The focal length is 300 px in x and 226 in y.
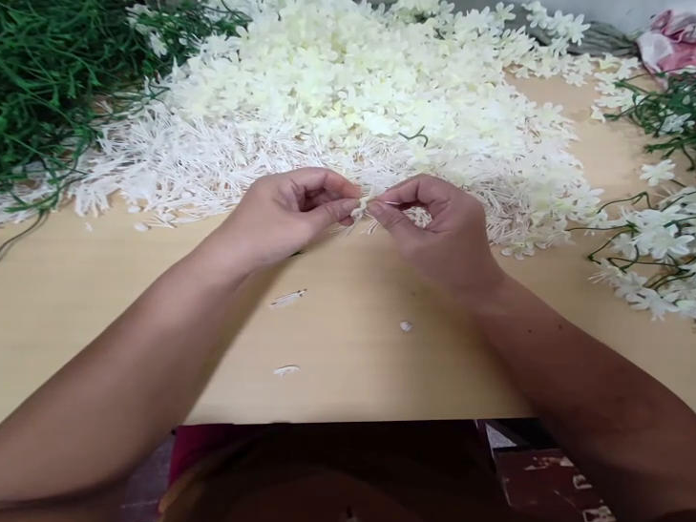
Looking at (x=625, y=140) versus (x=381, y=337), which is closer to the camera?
(x=381, y=337)

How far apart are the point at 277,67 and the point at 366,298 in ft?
0.99

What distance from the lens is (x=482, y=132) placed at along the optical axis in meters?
0.28

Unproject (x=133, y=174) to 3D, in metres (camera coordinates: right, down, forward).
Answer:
(-0.197, -0.106, 0.278)

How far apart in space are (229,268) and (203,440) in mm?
324

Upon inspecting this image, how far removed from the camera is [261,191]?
179 mm

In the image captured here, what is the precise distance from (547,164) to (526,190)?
63 mm

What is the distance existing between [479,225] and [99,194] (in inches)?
12.74

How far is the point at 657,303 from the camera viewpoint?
0.835 feet

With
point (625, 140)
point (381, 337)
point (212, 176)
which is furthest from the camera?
point (625, 140)

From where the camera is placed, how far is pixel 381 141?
11.49 inches

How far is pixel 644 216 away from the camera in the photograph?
0.903ft

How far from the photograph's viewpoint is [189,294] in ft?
0.57

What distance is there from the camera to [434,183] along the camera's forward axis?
0.18 metres

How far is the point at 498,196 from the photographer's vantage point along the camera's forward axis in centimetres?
28.8

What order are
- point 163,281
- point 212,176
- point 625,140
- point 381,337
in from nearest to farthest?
point 163,281 < point 381,337 < point 212,176 < point 625,140

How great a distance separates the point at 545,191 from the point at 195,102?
1.168 ft

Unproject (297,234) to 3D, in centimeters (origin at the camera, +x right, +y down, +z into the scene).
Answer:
(-2.9, -2.1, 17.7)

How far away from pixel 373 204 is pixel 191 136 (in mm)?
213

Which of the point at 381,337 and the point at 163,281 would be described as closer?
the point at 163,281

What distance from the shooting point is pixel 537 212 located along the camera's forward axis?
0.28 m

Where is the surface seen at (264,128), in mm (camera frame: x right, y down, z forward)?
(-82, -172, 287)
